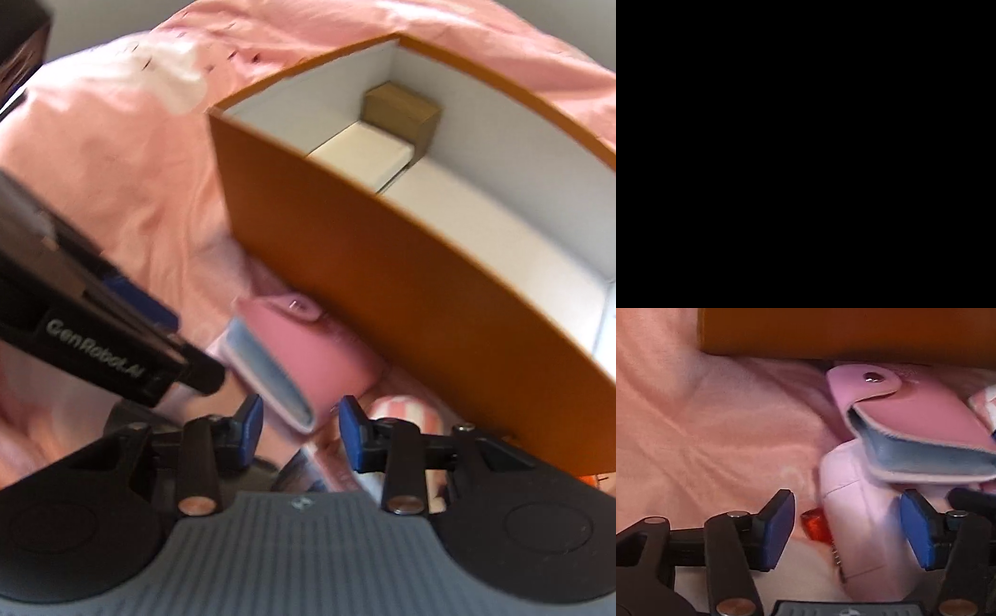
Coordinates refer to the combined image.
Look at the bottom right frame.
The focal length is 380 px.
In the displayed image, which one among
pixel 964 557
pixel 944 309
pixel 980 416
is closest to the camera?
pixel 964 557

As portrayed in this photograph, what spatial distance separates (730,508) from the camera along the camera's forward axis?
173 mm

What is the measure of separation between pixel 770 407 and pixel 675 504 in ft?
0.230

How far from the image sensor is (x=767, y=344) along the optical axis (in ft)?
0.587

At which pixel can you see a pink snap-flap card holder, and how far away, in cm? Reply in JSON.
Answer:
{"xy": [913, 425], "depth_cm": 16.0}

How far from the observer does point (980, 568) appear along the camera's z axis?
0.073 metres

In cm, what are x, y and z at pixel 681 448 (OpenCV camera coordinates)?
(-5.7, -0.5, 16.8)

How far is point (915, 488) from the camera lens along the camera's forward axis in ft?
0.532

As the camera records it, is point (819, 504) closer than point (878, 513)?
No

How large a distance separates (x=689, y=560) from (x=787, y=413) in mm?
113

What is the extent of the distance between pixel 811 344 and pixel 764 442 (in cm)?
5.4

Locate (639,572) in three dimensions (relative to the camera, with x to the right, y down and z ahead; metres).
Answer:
(-0.036, 0.025, 0.074)

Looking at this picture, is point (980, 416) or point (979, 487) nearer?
point (979, 487)

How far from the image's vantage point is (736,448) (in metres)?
0.181

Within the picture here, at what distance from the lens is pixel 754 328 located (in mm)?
161

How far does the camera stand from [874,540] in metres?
0.158

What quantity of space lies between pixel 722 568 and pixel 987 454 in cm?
13.3

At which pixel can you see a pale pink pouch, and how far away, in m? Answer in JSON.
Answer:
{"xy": [862, 524], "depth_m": 0.162}

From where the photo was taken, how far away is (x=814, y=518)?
0.603ft
